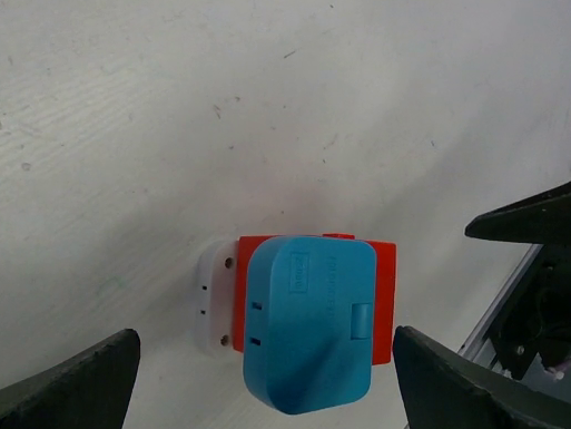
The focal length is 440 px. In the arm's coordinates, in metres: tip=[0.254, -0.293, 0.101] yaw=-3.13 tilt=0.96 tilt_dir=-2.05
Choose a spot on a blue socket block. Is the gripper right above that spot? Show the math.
Blue socket block: at (309, 284)
Going straight down, the gripper lands at: (267, 332)
Error right in the image ≈ 0.018 m
Error up in the image ≈ 0.016 m
Image right, in the arm's axes = (cos(yaw), sin(yaw)) = (cos(-3.13), sin(-3.13)) = (-1.000, -0.012)
Image up, in the arm's axes = (-sin(yaw), cos(yaw)) = (0.012, -1.000)
Move = error right × image right + error up × image up = 0.018 × (-1.000, -0.012) + 0.016 × (0.012, -1.000) = (-0.018, -0.016) m
Goal = tip + move = (0.254, -0.293) + (-0.018, -0.016) = (0.236, -0.309) m
Length of the move = √((-0.018)² + (-0.016)²) = 0.024 m
Lined up (within 0.02 m)? 0.024 ≥ 0.02, so no
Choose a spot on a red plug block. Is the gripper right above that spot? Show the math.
Red plug block: at (386, 252)
Going straight down, the gripper lands at: (267, 332)
Error right in the image ≈ 0.075 m
Error up in the image ≈ 0.027 m
Image right, in the arm's axes = (cos(yaw), sin(yaw)) = (cos(-3.13), sin(-3.13)) = (-1.000, -0.012)
Image up, in the arm's axes = (-sin(yaw), cos(yaw)) = (0.012, -1.000)
Move = error right × image right + error up × image up = 0.075 × (-1.000, -0.012) + 0.027 × (0.012, -1.000) = (-0.075, -0.028) m
Goal = tip + move = (0.254, -0.293) + (-0.075, -0.028) = (0.179, -0.321) m
Length of the move = √((-0.075)² + (-0.028)²) = 0.080 m
Lined up (within 0.02 m)? 0.080 ≥ 0.02, so no
